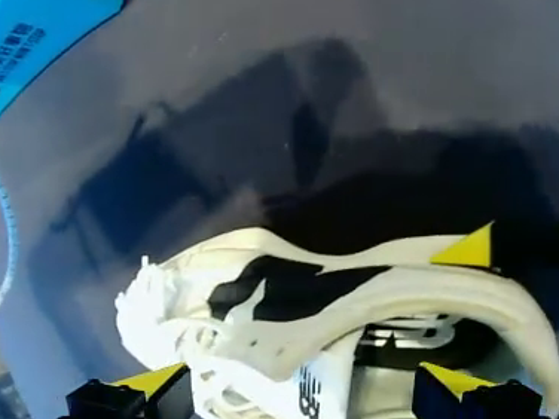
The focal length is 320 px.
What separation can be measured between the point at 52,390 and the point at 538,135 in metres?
0.72

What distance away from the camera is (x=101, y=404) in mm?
59

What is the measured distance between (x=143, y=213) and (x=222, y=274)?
0.398 feet

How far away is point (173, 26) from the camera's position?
23.8 centimetres

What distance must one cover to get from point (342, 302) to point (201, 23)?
24.4 cm

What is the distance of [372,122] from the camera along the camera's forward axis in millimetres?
196

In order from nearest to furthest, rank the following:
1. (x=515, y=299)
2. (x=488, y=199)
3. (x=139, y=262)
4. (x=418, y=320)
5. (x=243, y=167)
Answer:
1. (x=515, y=299)
2. (x=418, y=320)
3. (x=488, y=199)
4. (x=243, y=167)
5. (x=139, y=262)

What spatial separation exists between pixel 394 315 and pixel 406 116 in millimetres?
132

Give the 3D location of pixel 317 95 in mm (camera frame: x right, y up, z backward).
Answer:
(25, 79, -206)

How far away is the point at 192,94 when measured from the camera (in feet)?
0.77

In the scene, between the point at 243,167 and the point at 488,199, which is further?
the point at 243,167

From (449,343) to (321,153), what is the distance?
144mm

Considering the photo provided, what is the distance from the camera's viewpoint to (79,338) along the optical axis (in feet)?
1.04

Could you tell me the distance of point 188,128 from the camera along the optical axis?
0.782ft

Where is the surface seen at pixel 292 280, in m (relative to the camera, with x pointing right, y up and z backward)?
(0.006, -0.035, -0.156)

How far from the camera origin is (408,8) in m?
0.18

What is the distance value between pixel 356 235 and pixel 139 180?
0.19 meters

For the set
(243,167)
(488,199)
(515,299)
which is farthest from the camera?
(243,167)

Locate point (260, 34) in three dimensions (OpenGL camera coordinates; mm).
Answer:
(-16, 134, -214)

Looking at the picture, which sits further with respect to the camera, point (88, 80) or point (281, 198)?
point (88, 80)

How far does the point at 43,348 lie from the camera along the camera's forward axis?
0.36 meters

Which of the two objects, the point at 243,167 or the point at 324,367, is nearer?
the point at 324,367

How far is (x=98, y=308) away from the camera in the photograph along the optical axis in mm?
294
